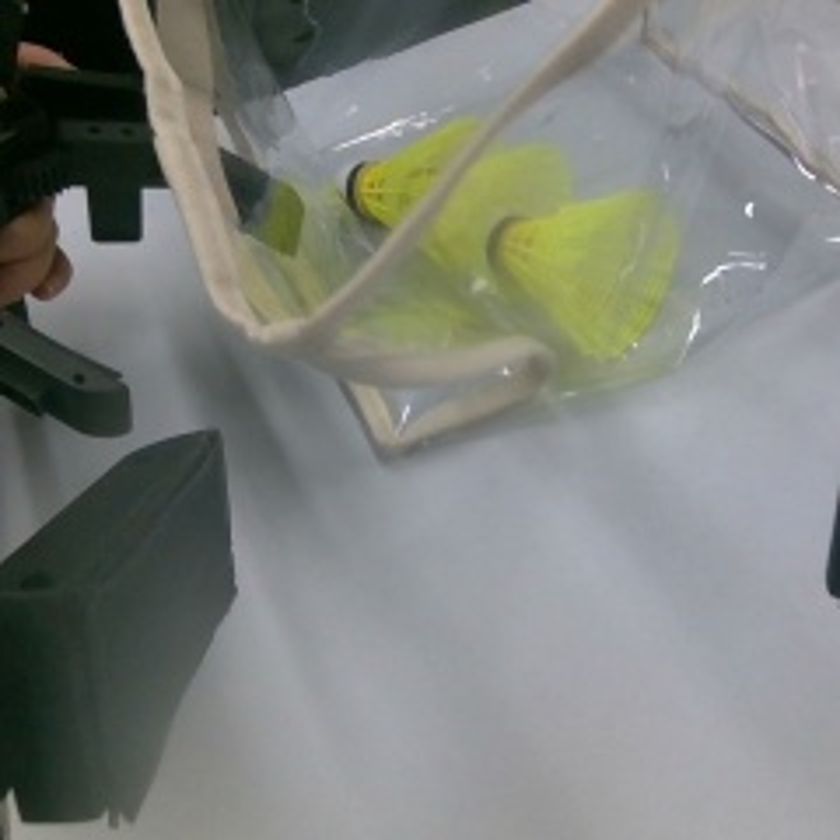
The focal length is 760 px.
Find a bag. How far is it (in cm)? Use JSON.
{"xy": [453, 271], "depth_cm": 32.2}
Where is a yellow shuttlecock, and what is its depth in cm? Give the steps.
Position in the image: (386, 183)
Edges: (360, 211), (451, 120)
Span in pixels = sqrt((451 - 360)^2 + (211 - 120)^2) = 129 px
True span ≈ 5.8 cm
Distance from the camera = focal length * true span / span in pixels = 760 * 5.8 / 129 = 34.2 cm
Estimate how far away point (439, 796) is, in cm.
22.4
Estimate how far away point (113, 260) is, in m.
0.379
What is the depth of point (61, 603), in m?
0.062
